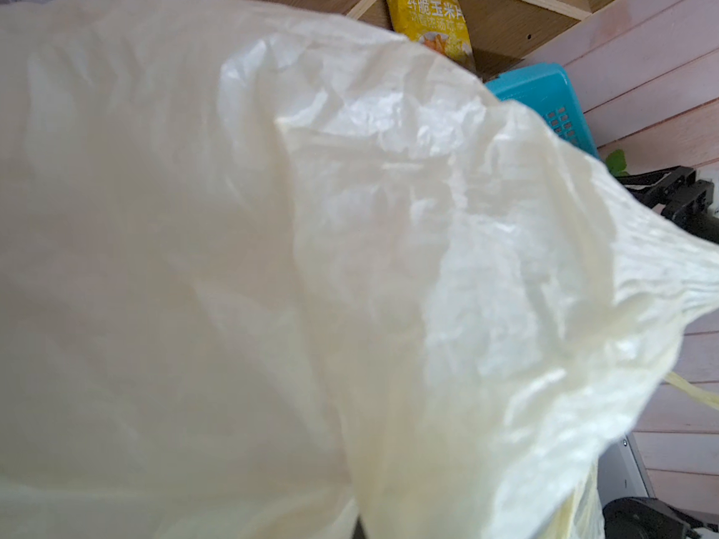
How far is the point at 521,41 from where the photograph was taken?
46.6 cm

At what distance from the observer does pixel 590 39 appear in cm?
53.3

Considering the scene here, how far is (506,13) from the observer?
46.5 cm

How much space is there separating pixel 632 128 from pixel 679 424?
0.429m

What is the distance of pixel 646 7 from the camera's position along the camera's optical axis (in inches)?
18.89

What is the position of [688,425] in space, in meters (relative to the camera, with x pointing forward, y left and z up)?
(0.612, -0.502, -0.222)

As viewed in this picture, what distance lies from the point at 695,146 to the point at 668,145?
0.099ft

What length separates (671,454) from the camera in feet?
2.112

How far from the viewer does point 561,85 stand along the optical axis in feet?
1.672

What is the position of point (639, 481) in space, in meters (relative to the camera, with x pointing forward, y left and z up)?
(0.658, -0.453, -0.318)

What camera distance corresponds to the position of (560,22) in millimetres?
431

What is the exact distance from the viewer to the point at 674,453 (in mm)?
641

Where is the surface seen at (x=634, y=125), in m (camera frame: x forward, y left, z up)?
(0.531, -0.376, 0.184)

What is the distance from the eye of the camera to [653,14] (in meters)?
0.478
